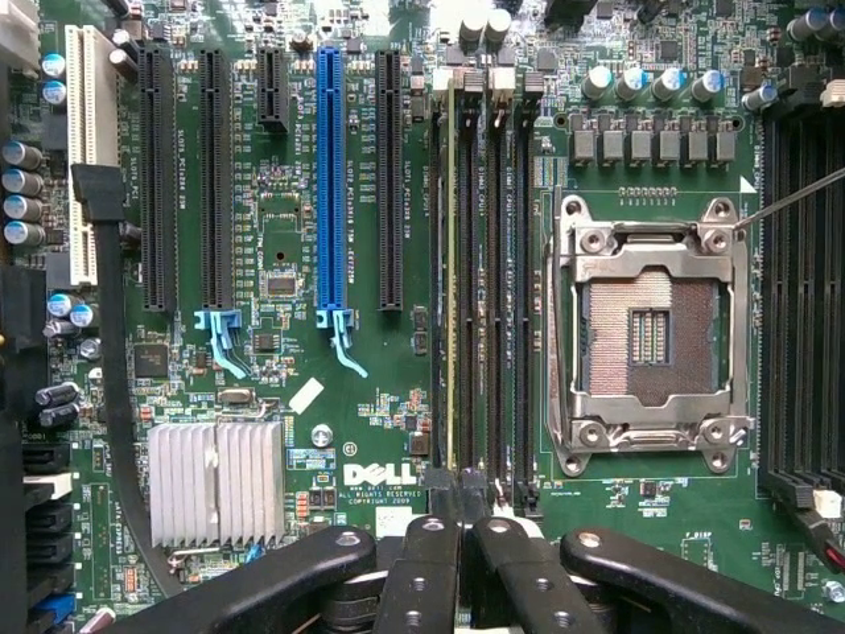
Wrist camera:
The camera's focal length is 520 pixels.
Q1. Give your best guess for how wide the heatsink at (215, 474) is.
a) 15.8 cm
b) 4.6 cm
c) 6.9 cm
d) 10.5 cm
A1. b)

Q2. Tell me how far into the scene the motherboard sits, measured from the camera.
a) 18.9 cm
b) 31.4 cm
A2. a)

Q3. Can you tell how far the heatsink at (215, 474) is from the camera?
a) 18.3 cm
b) 9.5 cm
A3. a)

